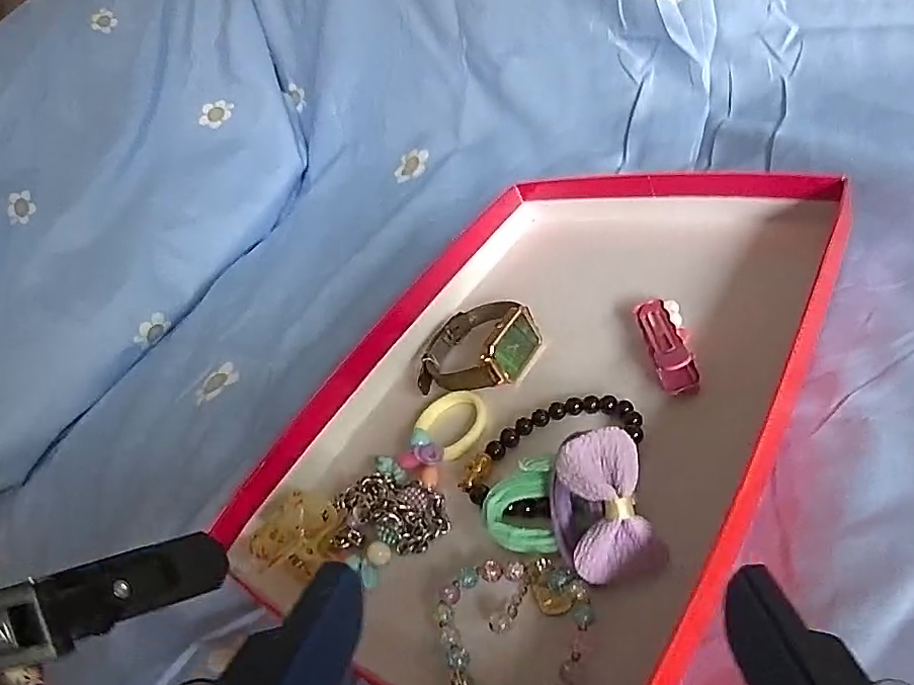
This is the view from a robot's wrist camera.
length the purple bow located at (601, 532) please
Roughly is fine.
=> 5 centimetres
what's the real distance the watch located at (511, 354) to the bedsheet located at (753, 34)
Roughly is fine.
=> 36 centimetres
